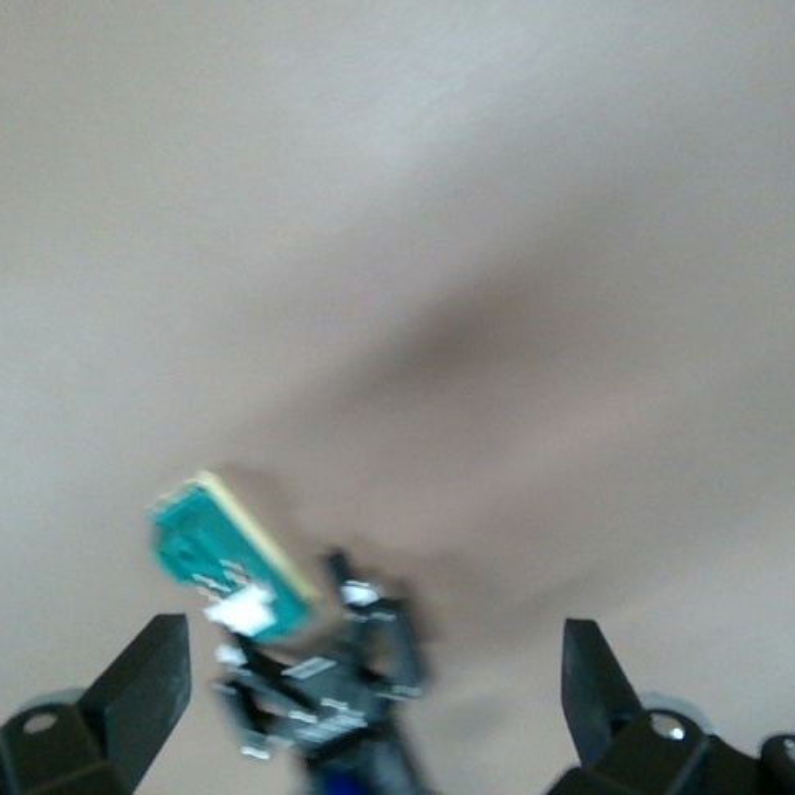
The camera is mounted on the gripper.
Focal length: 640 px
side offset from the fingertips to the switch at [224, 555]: Left: 11.2 centimetres.
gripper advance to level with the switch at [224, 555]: 23.0 centimetres.
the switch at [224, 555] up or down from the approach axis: Down.
